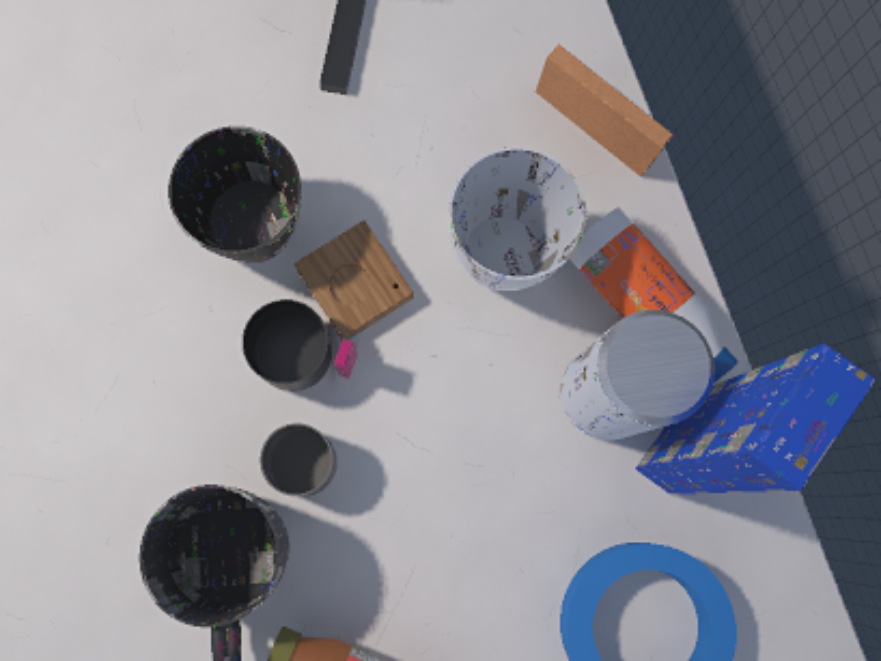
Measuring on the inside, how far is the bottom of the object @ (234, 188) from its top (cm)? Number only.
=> 6.3
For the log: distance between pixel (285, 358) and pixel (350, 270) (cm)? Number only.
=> 7.7
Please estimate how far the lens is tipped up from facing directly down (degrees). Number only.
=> 12
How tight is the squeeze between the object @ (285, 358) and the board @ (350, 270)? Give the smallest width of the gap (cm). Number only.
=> 0.6
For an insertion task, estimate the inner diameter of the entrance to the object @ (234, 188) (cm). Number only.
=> 8.2
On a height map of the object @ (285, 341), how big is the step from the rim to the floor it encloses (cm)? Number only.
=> 4.1
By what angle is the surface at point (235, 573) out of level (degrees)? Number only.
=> 0
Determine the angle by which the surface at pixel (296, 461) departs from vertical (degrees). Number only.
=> 90
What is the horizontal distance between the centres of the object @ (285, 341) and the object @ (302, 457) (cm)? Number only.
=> 7.7
